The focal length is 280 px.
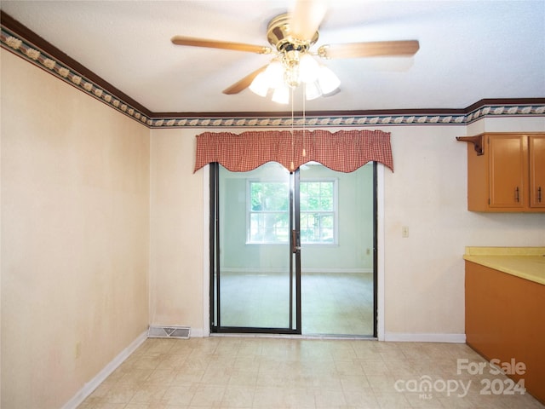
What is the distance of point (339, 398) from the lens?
213 centimetres

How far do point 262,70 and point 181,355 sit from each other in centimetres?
261

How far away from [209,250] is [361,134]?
2.07 m

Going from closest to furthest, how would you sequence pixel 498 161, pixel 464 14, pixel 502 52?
pixel 464 14
pixel 502 52
pixel 498 161

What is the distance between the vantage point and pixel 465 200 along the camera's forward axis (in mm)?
2990

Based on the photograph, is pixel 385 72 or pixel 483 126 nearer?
pixel 385 72

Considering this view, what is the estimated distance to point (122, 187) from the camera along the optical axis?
104 inches

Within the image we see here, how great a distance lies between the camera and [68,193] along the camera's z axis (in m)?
1.98

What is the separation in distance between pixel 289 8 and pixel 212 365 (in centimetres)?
274

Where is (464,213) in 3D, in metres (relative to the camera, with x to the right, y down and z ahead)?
(2.01, 0.09, 2.98)

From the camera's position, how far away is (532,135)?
105 inches

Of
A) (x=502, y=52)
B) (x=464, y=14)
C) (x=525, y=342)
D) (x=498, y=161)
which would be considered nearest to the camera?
(x=464, y=14)

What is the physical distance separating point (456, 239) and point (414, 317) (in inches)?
36.9

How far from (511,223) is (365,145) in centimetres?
167

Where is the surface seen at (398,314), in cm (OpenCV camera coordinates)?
(134, 117, 302)

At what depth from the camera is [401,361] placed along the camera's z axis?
8.61ft

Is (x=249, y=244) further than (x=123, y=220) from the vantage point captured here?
Yes

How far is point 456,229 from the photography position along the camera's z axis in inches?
118

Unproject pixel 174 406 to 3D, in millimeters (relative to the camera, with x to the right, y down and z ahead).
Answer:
(-701, 1454, 2049)

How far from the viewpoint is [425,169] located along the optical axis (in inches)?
119

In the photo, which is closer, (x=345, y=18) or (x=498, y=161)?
(x=345, y=18)

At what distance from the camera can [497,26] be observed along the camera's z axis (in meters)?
1.57

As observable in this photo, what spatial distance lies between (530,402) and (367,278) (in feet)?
5.33
